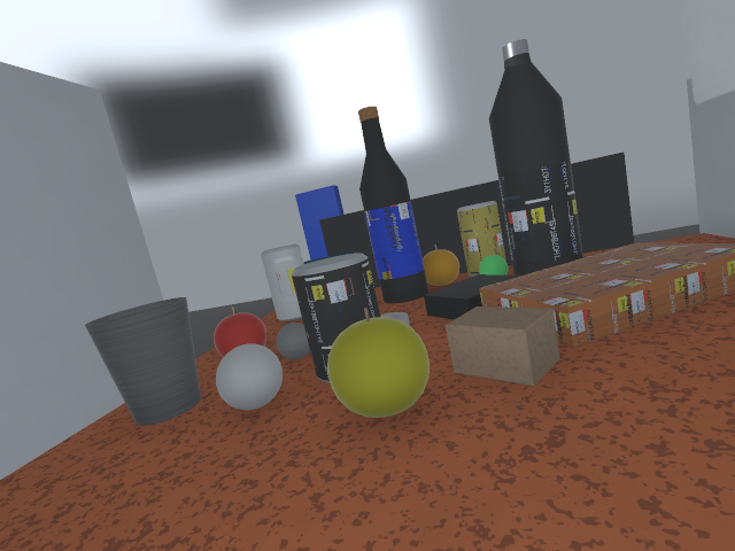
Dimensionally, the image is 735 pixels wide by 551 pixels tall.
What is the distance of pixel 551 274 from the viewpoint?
1.439ft

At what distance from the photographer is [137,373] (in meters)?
0.348

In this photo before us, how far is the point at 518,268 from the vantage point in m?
0.526

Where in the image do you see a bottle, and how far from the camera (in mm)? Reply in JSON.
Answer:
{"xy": [389, 218], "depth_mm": 594}

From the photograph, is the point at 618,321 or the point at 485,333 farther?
the point at 618,321

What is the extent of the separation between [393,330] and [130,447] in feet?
0.805

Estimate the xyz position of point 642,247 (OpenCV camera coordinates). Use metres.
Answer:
(0.332, -0.034, 0.474)

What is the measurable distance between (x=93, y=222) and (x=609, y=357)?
0.892 meters

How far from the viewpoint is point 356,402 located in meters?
0.264

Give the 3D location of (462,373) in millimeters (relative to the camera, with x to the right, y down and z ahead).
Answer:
(79, 81, 326)

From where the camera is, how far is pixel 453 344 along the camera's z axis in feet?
1.066

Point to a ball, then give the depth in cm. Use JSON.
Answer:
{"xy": [493, 265], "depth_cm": 59.2}

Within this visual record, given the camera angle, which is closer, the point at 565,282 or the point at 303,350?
the point at 565,282

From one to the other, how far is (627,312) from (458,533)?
261 mm

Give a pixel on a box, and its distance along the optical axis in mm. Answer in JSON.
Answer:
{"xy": [620, 287], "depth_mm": 344}

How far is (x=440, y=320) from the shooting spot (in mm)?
482

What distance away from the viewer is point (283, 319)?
657 mm

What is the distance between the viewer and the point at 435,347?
399mm

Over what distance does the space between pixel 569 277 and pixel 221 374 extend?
35.4 centimetres

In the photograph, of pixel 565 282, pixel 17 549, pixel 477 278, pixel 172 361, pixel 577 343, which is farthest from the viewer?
pixel 477 278
